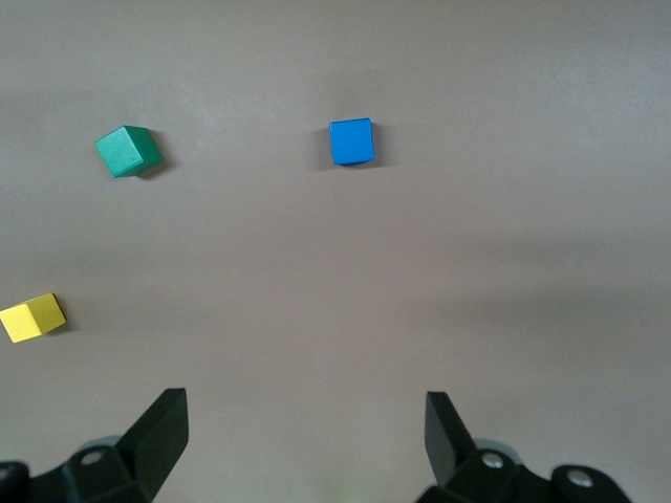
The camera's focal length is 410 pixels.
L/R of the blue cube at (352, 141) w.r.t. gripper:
right
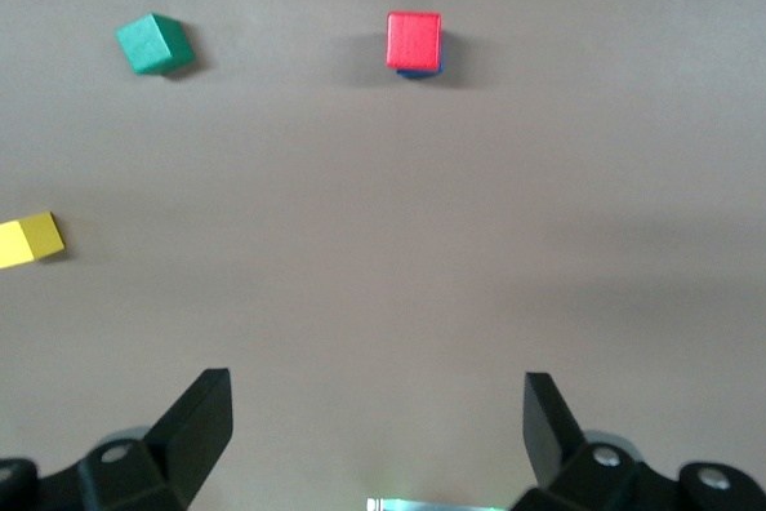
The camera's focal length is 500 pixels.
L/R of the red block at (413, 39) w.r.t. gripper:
right
